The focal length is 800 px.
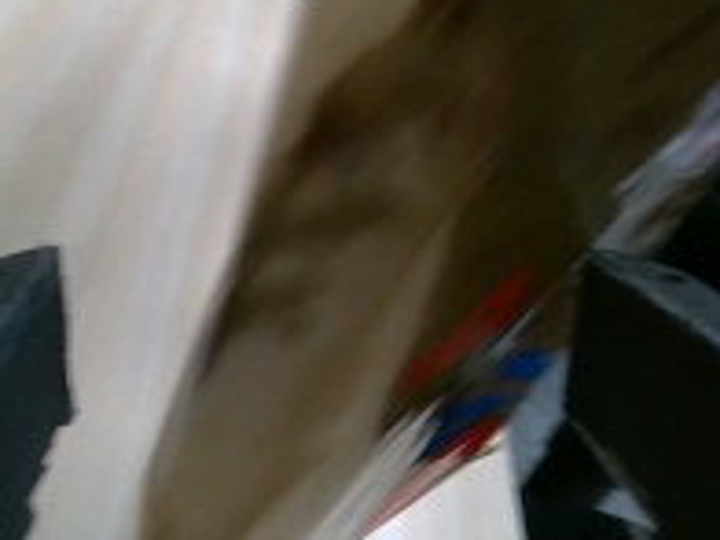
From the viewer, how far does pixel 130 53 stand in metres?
0.29

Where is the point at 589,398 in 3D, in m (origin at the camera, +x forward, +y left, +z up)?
(0.103, -0.028, -0.016)

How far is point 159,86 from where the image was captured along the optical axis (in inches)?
11.20

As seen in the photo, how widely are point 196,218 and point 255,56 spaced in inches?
4.37

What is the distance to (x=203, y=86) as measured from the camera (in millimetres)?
298

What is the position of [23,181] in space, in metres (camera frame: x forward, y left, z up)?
(0.222, 0.098, 0.026)

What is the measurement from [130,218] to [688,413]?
18.1 centimetres

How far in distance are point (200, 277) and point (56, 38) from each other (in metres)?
0.12

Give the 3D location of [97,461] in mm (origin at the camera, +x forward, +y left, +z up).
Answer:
(177, 60, -44)

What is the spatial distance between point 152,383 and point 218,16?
19.7 centimetres

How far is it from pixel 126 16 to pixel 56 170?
0.10 metres

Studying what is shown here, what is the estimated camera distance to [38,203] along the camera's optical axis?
219 millimetres

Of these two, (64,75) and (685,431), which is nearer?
(685,431)

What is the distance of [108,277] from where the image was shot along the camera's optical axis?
21.4 cm

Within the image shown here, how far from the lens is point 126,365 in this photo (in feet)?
0.65

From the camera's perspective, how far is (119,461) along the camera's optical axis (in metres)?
0.18

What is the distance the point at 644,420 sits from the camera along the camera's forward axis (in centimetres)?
9.3

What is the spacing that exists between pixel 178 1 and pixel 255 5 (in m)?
0.04

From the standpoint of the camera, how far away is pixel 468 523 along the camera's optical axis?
21.9 cm
